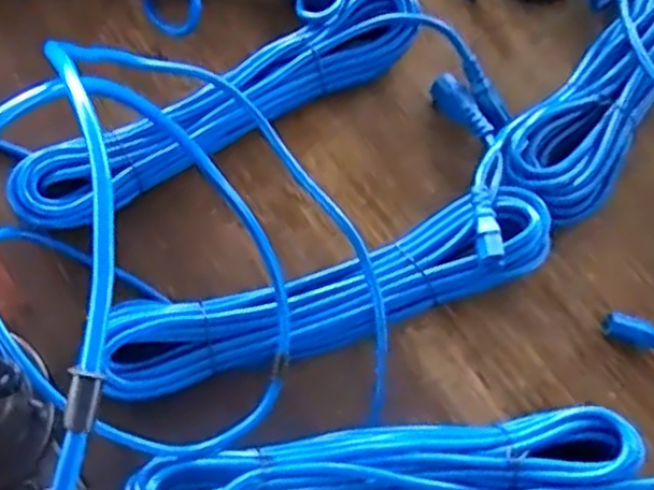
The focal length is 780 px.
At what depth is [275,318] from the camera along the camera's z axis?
0.558 meters

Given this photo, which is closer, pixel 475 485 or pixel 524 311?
pixel 475 485

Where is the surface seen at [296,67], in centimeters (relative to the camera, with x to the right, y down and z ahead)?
(-2.6, -14.1, 62.3)

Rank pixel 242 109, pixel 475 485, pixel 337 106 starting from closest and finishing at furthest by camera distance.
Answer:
pixel 475 485
pixel 242 109
pixel 337 106

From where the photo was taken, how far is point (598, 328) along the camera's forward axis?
65.8 cm

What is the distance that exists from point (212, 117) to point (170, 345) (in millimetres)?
177

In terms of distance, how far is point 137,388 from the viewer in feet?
1.742

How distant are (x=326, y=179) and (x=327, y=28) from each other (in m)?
0.121

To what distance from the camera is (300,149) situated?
648 millimetres

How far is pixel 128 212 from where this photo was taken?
1.935 ft

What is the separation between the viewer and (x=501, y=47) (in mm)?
715

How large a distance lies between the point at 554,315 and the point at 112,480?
367mm

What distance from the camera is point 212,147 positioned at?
61.2cm

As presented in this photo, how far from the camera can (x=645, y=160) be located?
0.710 metres

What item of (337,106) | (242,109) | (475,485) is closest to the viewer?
(475,485)

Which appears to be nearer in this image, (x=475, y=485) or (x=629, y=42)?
(x=475, y=485)

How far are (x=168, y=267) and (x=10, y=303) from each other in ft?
0.419

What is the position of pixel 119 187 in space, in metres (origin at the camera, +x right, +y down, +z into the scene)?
(-0.155, -0.043, 0.569)

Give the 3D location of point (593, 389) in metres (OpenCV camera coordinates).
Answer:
(0.196, 0.110, 0.638)

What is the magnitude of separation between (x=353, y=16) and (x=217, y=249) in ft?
0.712

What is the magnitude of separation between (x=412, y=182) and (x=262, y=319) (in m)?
0.185

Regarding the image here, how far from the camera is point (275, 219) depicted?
62.0cm

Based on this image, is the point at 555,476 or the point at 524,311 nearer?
the point at 555,476
